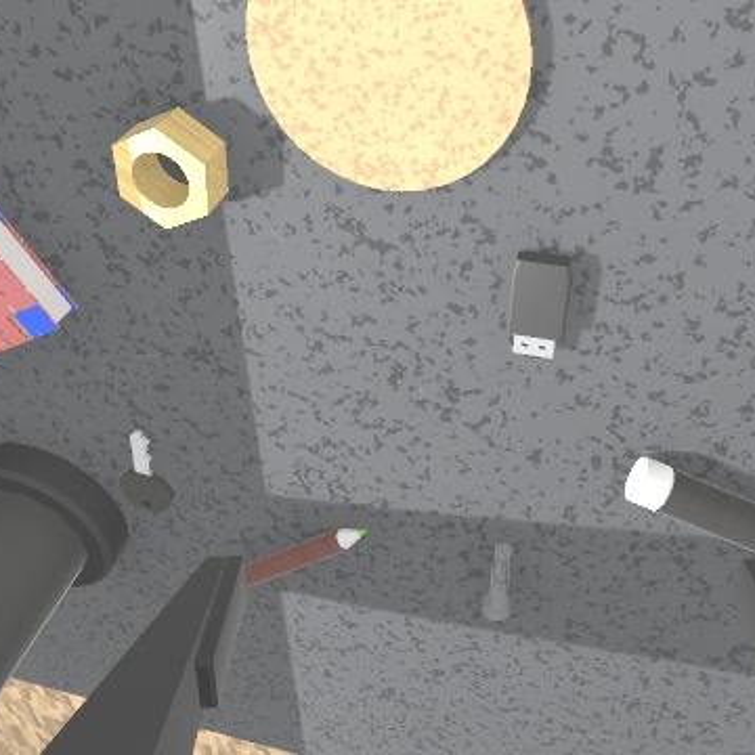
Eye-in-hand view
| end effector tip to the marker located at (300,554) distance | 0.313 m. |
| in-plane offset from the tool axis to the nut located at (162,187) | Left: 0.096 m, up: 0.001 m. |
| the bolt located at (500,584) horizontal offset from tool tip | Right: 0.029 m. |
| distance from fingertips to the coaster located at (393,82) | 0.187 m. |
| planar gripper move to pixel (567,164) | Right: 0.037 m, up: 0.016 m. |
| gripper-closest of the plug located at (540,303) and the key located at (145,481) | The plug. |
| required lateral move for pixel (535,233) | Right. |
